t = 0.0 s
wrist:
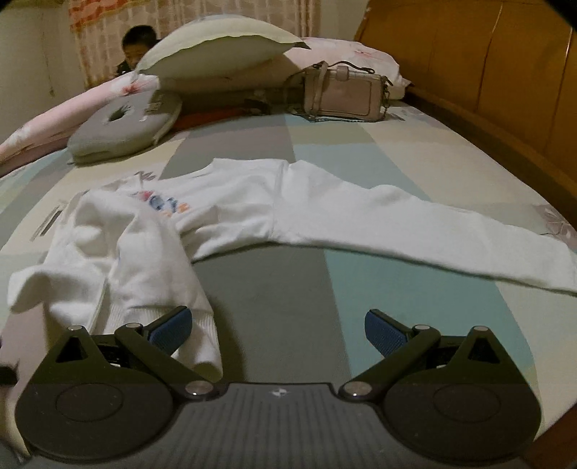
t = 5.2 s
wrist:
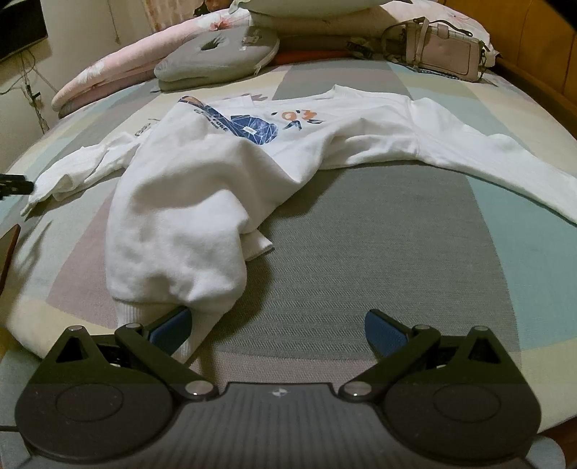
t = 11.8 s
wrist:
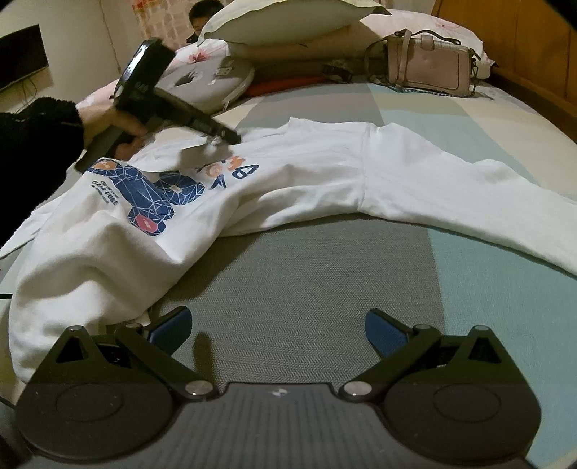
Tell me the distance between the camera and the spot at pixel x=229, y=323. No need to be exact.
It's 161 mm away.
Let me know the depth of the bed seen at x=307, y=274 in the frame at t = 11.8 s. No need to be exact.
178 mm or so.
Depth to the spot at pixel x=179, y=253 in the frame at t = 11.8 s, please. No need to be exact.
The camera is 174 mm from the spot at pixel x=179, y=253 in the frame at t = 11.8 s.
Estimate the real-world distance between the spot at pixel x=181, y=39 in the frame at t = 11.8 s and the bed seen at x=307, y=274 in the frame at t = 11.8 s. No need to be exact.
I get 2736 mm.
